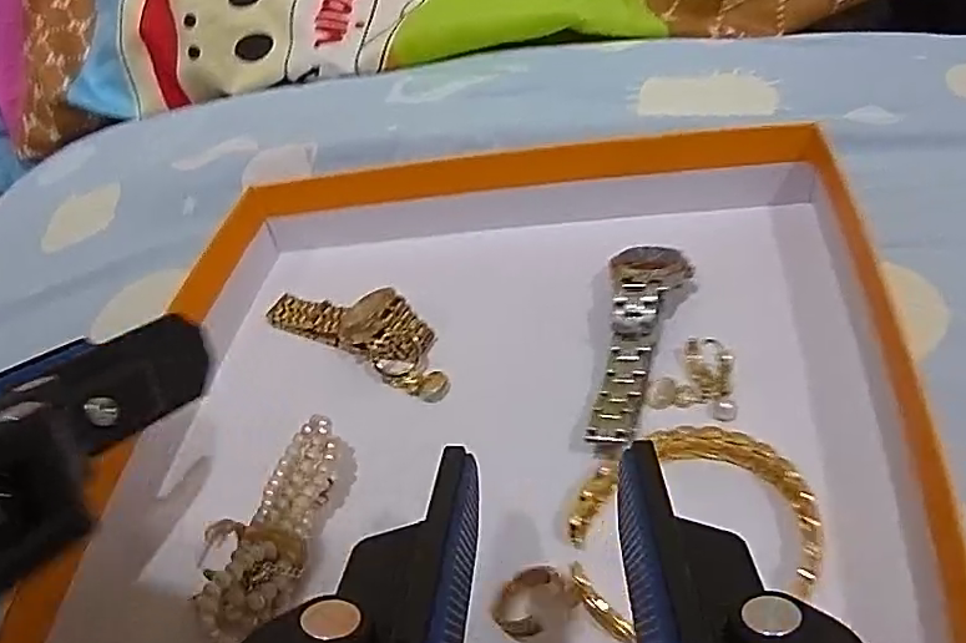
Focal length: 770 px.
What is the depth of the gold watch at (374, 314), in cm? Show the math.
Physical size ≈ 2.4 cm
Edges: (354, 356), (388, 287)
Size in the image = √((388 - 354)² + (356 - 287)²) = 77 px
Depth = focal length × physical size / size in the image = 770 × 2.4 / 77 = 24.0 cm
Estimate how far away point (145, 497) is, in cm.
19.9
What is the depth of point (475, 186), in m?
0.266
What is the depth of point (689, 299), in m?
0.229
